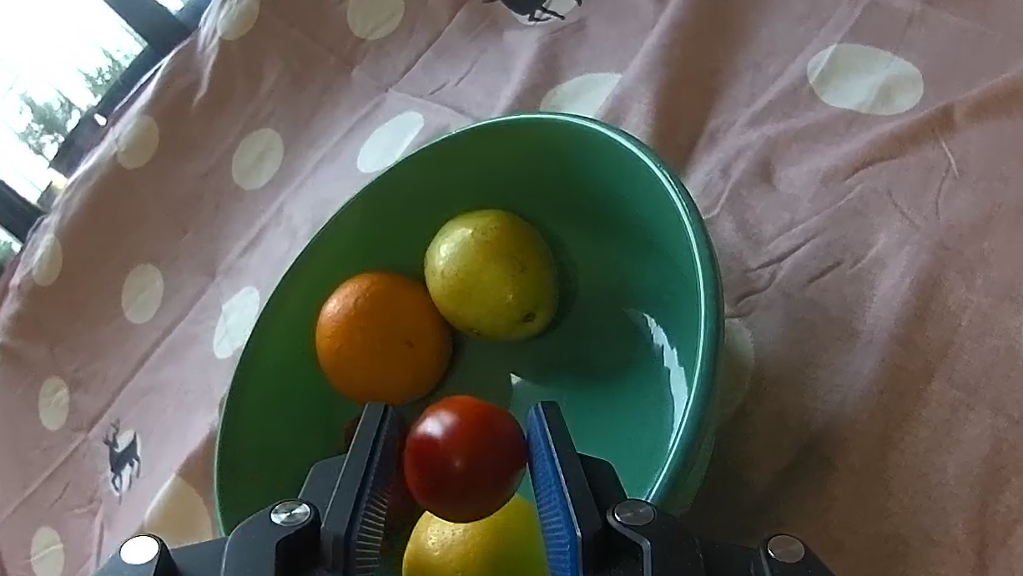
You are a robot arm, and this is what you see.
Prompt: Would the round red tomato go between two walls 1 centimeter apart?
Options: No | Yes
Response: No

Prompt: Which has the lower depth value, the lemon or the round red tomato?
Options: the round red tomato | the lemon
Response: the round red tomato

